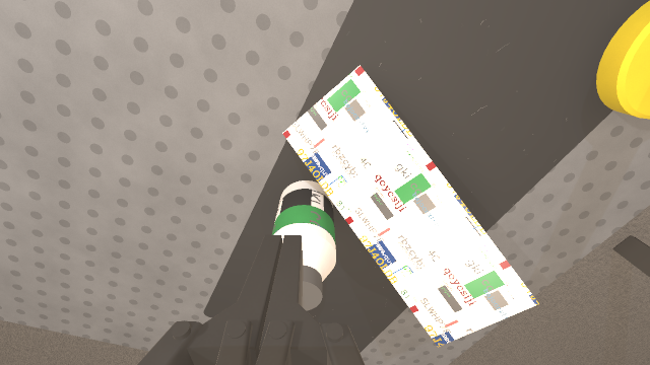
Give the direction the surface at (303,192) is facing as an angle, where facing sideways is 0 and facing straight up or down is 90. approximately 0 degrees
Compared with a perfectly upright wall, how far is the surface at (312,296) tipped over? approximately 90 degrees
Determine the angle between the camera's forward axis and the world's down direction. approximately 30 degrees
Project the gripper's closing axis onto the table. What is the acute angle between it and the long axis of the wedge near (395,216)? approximately 50 degrees
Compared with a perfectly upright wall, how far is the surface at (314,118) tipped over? approximately 64 degrees
